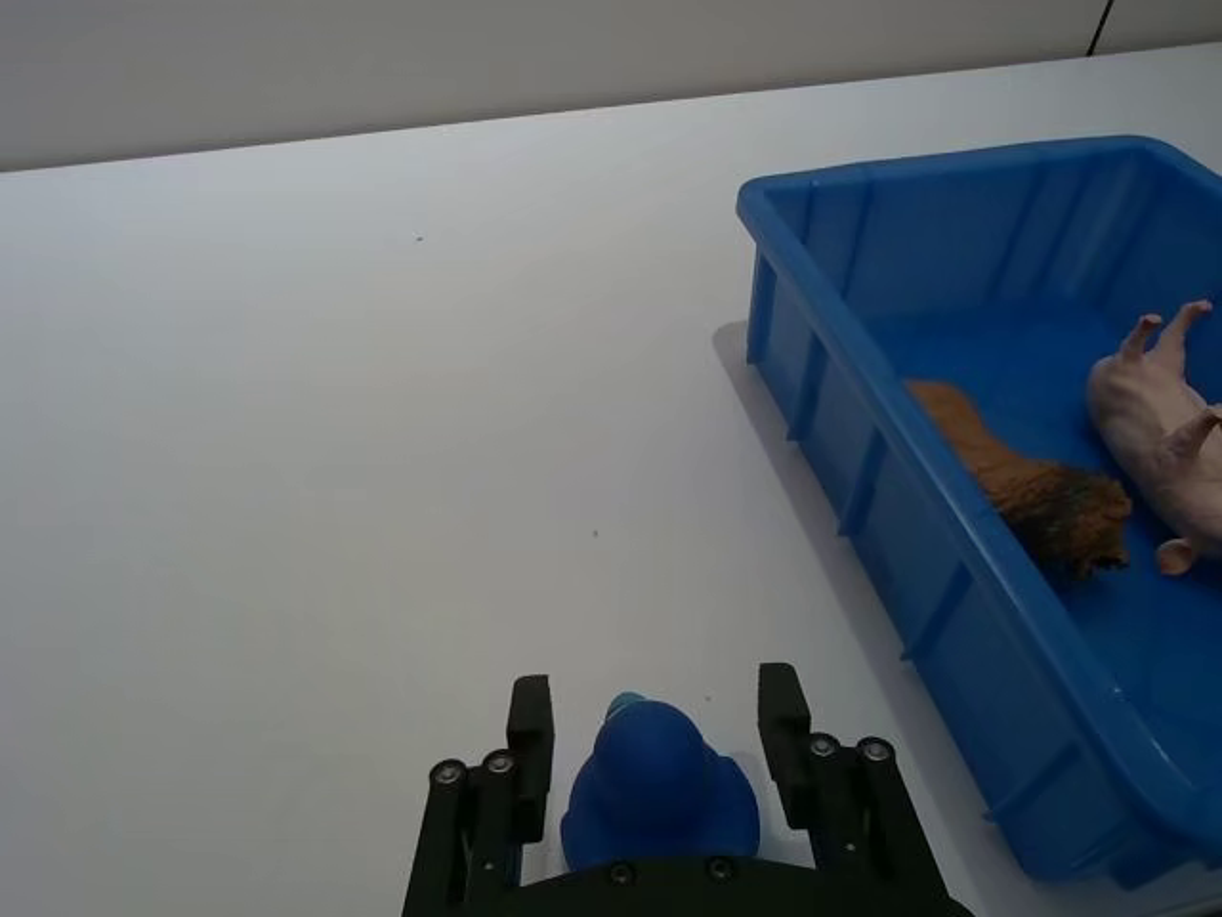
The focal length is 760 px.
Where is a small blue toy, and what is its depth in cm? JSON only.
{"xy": [655, 793], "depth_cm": 14.7}
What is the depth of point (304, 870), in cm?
18.7
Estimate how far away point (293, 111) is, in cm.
46.6
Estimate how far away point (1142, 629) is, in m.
0.23
